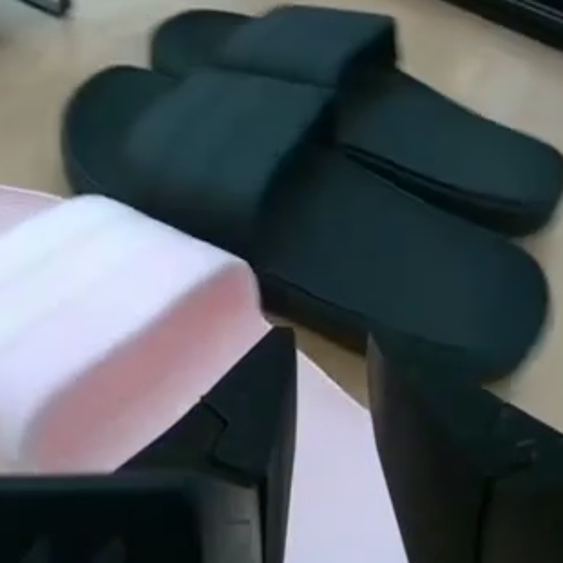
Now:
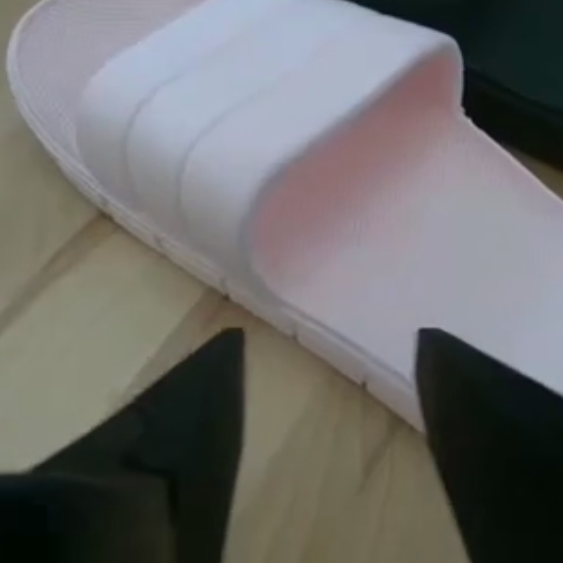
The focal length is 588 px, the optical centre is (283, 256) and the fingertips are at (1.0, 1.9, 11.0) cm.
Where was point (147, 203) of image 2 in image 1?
out of view
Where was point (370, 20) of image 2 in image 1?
[169, 243]
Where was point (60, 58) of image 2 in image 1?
out of view
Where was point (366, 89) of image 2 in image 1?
[153, 309]
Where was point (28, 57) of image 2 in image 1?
out of view
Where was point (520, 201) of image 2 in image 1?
[304, 394]
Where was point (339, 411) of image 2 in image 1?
out of view
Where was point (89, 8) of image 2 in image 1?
out of view
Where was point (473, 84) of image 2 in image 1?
[271, 285]
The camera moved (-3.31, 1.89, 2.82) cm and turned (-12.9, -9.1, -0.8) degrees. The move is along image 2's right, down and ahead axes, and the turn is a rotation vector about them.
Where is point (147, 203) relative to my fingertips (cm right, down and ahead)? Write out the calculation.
Same point in image 1: out of view, so can't triangulate
Depth by eye ≈ 15.8 cm
Right of the camera = (x - centre x) × depth / focal length = (147 - 283) × 15.8 / 588 = -3.7 cm
Down from the camera = (y - centre y) × depth / focal length = (203 - 256) × 15.8 / 588 = -1.4 cm
From the fingertips = (right, down, depth) - fingertips = (-3.7, -1.4, 15.8) - (1.0, 1.9, 11.0) = (-4.7, -3.3, 4.8) cm
Between the fingers? no
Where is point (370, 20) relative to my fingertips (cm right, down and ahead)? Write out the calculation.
Same point in image 1: (169, 243)
Lens distortion: small
Corrected for the turn = (169, 243) rotated by (12.9, 9.1, 0.8) degrees = (263, 108)
Parallax in x = 263 - 370 = -107 px
Pixels from centre = 263 - 283 = -20 px
Depth = (focal length × move right - pixels from centre × move ahead) / parallax = (588 × (-3.31) - (-20) × 2.82) / (-107) = (-1946.28 - (-56.4)) / (-107) = -1889.88 / (-107) = 17.7 cm
Right of the camera = (x - centre x) × depth / focal length = (370 - 283) × 17.7 / 588 = 2.6 cm
Down from the camera = (y - centre y) × depth / focal length = (20 - 256) × 17.7 / 588 = -7.1 cm
From the fingertips = (right, down, depth) - fingertips = (2.6, -7.1, 17.7) - (1.0, 1.9, 11.0) = (1.6, -9.0, 6.7) cm
Between the fingers? no
